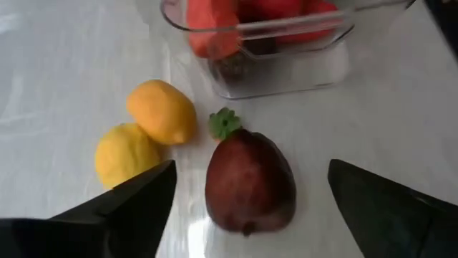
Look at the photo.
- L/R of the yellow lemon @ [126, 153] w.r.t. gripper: left
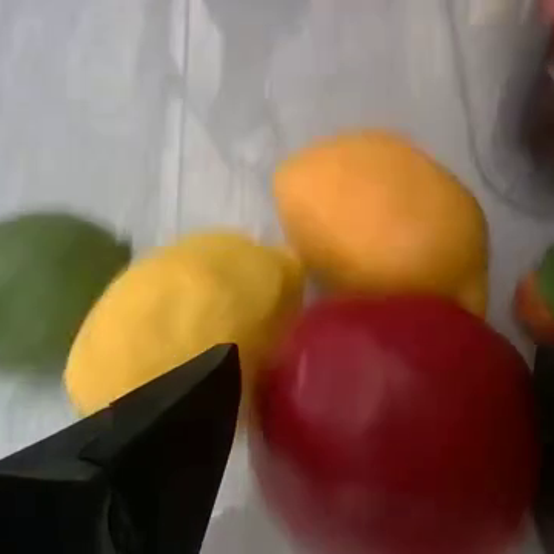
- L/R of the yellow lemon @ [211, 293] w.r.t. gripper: left
